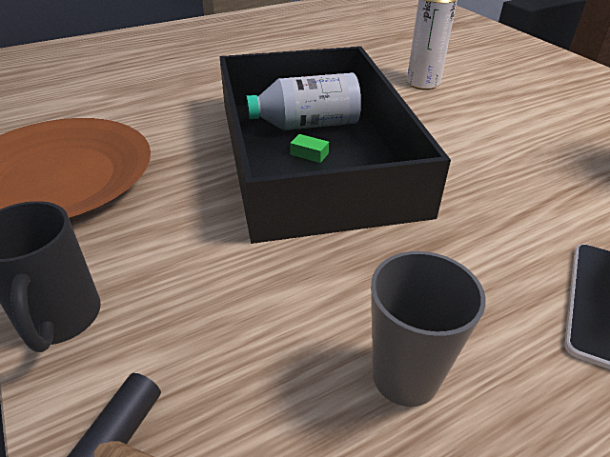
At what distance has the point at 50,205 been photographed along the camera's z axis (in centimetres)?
39.2

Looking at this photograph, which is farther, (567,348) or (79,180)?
(79,180)

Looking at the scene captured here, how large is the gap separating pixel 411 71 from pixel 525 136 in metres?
0.202

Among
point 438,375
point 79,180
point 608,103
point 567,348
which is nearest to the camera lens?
point 438,375

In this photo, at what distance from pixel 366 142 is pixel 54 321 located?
41.9 centimetres

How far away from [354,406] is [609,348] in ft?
0.698

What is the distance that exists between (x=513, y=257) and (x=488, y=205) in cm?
8.3

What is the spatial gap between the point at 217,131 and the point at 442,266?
41.6 centimetres

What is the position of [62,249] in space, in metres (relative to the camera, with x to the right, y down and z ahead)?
(-0.180, 0.016, 0.369)

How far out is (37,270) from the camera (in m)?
0.359

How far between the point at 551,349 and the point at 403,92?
47.3cm

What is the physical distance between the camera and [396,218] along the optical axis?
0.521 m

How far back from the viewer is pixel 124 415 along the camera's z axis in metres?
0.335

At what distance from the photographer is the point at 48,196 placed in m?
0.550

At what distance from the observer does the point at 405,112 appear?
0.565 metres

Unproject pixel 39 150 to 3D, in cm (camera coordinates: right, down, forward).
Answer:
(-32.9, -9.6, 61.8)

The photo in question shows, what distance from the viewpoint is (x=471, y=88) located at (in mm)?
780

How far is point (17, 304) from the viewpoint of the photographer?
0.338 meters

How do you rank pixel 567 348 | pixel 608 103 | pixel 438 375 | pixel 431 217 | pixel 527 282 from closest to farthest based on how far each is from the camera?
pixel 438 375 < pixel 567 348 < pixel 527 282 < pixel 431 217 < pixel 608 103

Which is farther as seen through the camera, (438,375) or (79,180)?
(79,180)

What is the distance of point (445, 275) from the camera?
0.350 meters

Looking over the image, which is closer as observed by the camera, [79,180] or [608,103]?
[79,180]

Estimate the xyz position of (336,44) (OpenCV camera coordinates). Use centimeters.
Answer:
(5.8, -33.8, 91.3)
